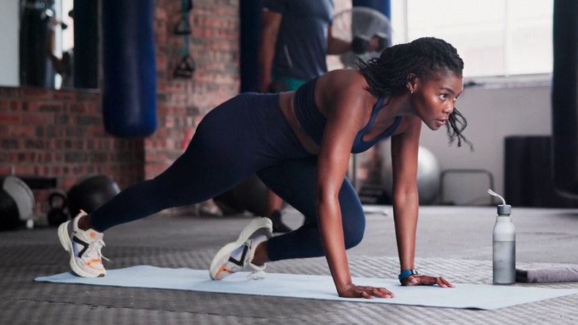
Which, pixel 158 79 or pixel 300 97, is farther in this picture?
pixel 158 79

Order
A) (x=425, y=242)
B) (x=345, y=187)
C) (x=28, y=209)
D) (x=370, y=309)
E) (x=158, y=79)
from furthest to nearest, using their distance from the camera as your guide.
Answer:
1. (x=158, y=79)
2. (x=28, y=209)
3. (x=425, y=242)
4. (x=345, y=187)
5. (x=370, y=309)

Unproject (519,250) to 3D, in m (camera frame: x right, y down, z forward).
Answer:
(1.10, 0.42, 4.49)

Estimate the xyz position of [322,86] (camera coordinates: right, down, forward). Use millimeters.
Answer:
(98, -222, 2791)

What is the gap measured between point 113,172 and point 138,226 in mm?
1360

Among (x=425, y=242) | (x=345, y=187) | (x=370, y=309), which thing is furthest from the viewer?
(x=425, y=242)

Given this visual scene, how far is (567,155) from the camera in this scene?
7103 mm

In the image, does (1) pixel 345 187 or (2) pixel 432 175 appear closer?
(1) pixel 345 187

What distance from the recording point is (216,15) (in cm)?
858

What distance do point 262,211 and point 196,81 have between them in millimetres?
2081

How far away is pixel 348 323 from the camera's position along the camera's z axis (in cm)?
233

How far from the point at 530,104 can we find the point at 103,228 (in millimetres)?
6618

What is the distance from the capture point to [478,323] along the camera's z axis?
227cm

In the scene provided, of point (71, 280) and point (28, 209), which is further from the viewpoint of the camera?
point (28, 209)

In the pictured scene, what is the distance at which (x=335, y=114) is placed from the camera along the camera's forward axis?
2604 millimetres

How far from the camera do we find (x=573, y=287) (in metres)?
2.96

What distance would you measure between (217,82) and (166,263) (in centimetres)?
478

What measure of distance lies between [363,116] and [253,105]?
0.44m

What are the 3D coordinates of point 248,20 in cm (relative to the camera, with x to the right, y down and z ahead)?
(-28, -101, 686)

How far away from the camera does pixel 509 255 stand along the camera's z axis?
3004 mm

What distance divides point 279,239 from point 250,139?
17.0 inches

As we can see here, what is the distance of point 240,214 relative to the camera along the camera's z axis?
7.80 metres

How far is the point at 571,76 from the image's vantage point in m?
7.00
